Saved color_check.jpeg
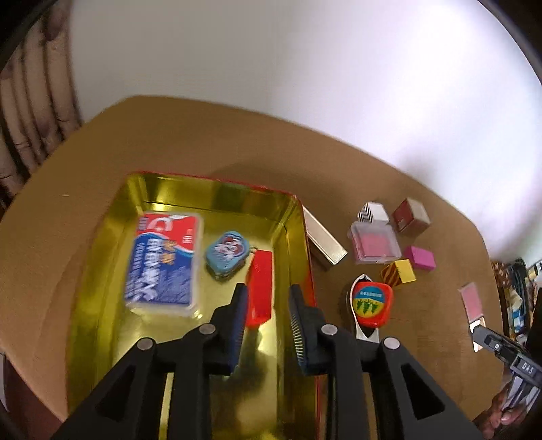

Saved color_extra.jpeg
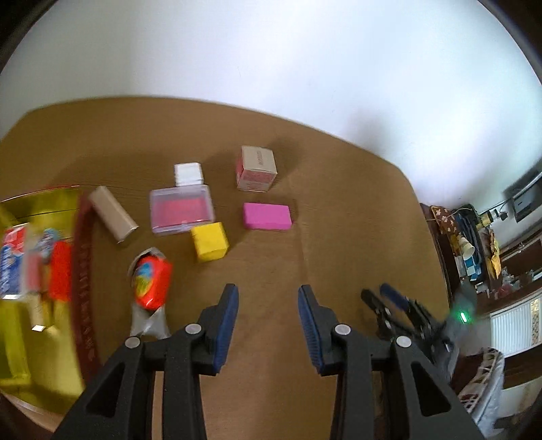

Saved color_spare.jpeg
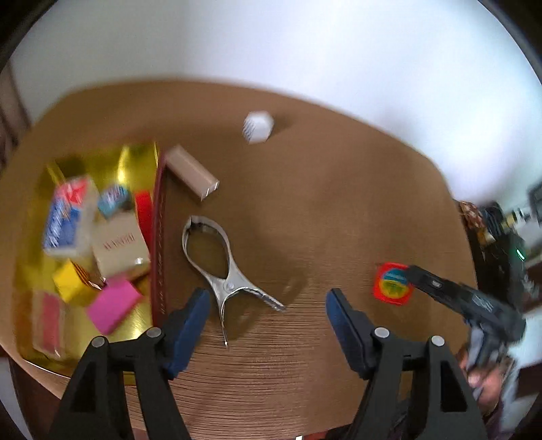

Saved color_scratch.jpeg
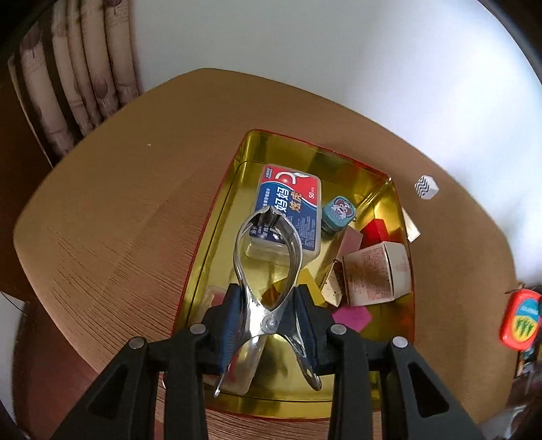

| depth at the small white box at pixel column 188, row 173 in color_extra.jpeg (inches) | 9.9 |
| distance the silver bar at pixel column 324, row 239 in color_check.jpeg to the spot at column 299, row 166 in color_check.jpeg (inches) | 6.4 |
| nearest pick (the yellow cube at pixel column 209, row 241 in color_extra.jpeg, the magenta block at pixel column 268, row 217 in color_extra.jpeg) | yellow cube |
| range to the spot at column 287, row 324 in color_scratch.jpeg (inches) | 4.0 |
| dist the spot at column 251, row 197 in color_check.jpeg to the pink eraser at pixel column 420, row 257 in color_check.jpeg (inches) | 11.6 |
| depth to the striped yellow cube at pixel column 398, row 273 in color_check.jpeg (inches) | 8.8 |
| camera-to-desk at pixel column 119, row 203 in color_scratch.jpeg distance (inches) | 8.4 |
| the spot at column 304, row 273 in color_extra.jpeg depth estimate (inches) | 10.7 |
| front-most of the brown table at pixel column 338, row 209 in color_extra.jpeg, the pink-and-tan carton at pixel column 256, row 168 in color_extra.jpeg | pink-and-tan carton |
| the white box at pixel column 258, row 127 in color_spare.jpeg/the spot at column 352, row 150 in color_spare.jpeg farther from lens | spot at column 352, row 150 in color_spare.jpeg |
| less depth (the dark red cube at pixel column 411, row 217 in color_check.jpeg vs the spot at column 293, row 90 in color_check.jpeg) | dark red cube at pixel column 411, row 217 in color_check.jpeg |
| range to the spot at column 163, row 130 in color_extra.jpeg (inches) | 11.6 |
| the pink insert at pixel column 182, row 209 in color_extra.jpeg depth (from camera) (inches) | 9.1 |
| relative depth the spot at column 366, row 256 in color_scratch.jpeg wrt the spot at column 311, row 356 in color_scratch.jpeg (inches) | 3.6 |
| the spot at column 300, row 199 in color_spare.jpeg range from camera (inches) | 11.1 |
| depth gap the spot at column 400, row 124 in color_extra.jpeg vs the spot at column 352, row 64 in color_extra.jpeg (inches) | 4.8 |
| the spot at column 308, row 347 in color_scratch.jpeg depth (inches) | 2.9 |
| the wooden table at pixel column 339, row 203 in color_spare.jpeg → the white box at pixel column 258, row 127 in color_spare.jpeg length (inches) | 6.5 |
